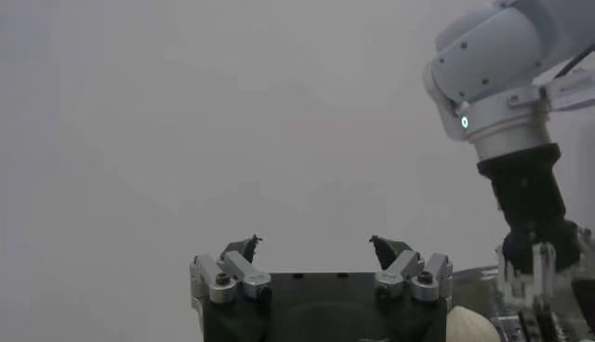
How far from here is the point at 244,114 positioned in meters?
0.69

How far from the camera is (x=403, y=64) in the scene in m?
0.76

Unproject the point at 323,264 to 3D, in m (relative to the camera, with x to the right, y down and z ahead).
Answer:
(0.054, 0.200, 0.665)

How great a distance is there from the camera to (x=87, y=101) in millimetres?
651

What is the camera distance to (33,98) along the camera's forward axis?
25.06 inches

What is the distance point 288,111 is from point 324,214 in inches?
9.78

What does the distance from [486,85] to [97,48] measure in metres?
0.75

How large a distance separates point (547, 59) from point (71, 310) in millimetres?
846

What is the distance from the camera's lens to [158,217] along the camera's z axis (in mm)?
647

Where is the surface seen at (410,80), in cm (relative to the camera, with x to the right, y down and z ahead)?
(27.7, -22.9, 75.9)

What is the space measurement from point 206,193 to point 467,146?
64.1 centimetres

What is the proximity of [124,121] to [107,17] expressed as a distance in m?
0.24

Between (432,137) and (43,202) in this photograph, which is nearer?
(43,202)

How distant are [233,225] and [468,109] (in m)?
0.51

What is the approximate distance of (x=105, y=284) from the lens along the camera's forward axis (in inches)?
24.59

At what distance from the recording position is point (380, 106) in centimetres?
73.8

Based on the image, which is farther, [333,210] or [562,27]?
[333,210]

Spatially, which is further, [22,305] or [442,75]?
[22,305]

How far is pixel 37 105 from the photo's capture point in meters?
0.64

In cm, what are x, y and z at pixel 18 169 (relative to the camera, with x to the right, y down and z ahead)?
(-57.5, -0.5, 61.9)

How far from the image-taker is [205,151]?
671 mm
